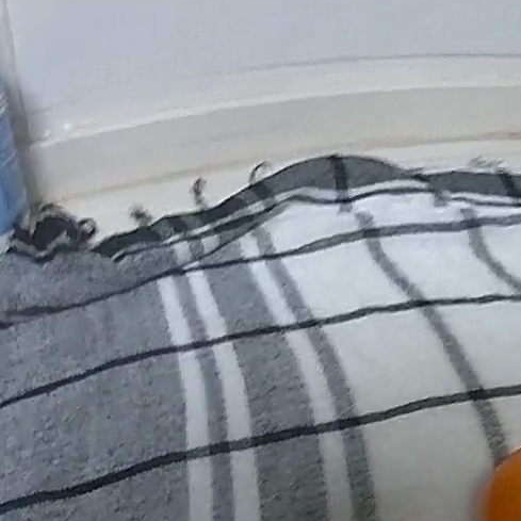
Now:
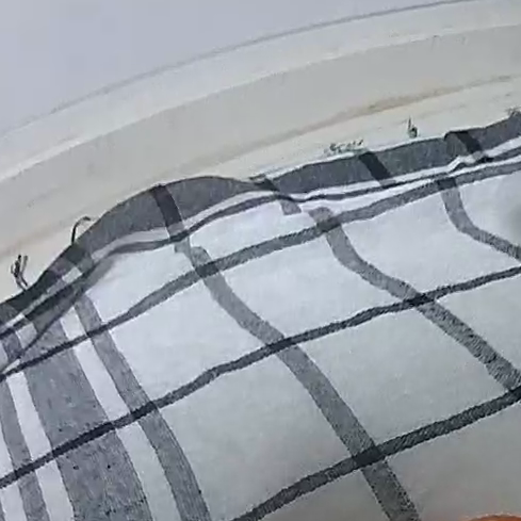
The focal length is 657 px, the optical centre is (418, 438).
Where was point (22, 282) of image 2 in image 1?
[203, 201]
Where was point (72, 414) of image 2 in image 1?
[247, 313]
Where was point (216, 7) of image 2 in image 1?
[407, 19]
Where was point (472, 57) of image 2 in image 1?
out of view
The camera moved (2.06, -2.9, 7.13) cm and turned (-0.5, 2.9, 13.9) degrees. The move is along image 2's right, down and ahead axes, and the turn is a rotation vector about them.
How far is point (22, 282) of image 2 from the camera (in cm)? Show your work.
In image 1: (203, 201)
Lens distortion: too large to triangulate
Depth by eye ~ 28.0 cm
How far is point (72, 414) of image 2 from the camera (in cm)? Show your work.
In image 1: (247, 313)
Lens distortion: too large to triangulate
Depth by eye ~ 21.5 cm
